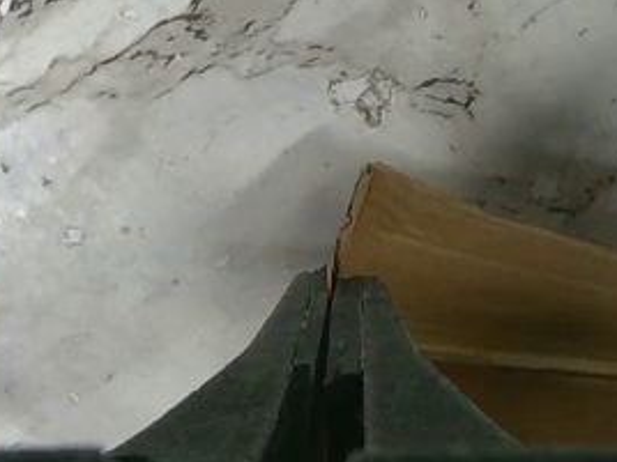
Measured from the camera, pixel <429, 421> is 9 cm away.
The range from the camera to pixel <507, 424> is 17 cm.
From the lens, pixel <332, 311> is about 12 cm away.
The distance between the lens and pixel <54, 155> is 17 cm.
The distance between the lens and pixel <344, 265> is 16 cm.
